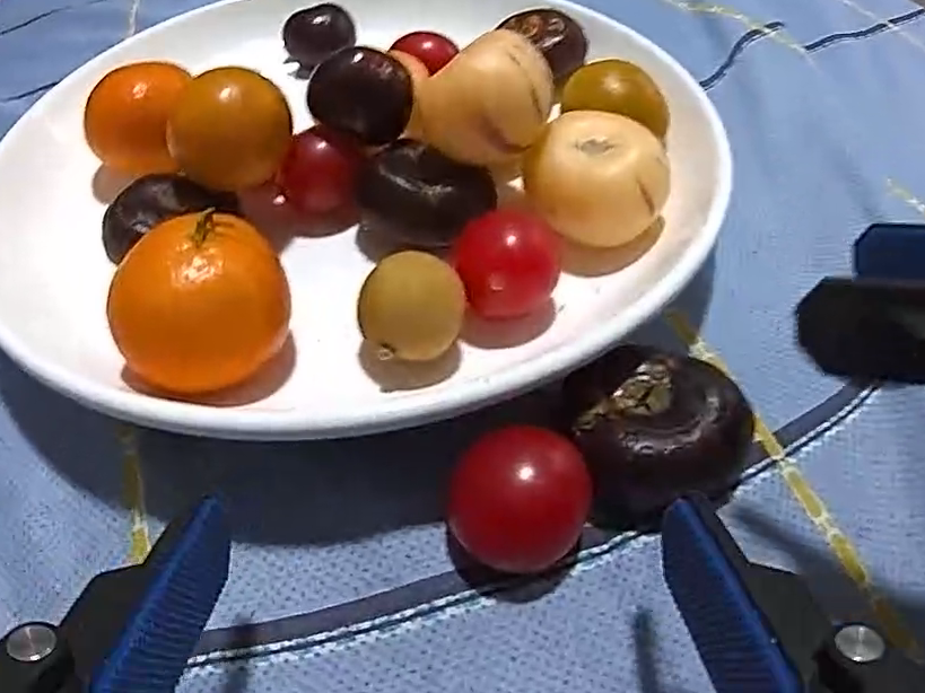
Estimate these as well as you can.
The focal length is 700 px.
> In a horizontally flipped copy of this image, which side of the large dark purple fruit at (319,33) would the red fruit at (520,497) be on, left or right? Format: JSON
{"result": "left"}
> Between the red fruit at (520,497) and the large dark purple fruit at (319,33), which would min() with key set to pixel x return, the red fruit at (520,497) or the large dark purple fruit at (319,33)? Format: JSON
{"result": "the large dark purple fruit"}
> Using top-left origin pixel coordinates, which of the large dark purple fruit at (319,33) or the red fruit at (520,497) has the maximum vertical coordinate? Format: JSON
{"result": "the red fruit"}
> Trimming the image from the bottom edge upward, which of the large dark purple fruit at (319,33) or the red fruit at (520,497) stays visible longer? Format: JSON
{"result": "the large dark purple fruit"}
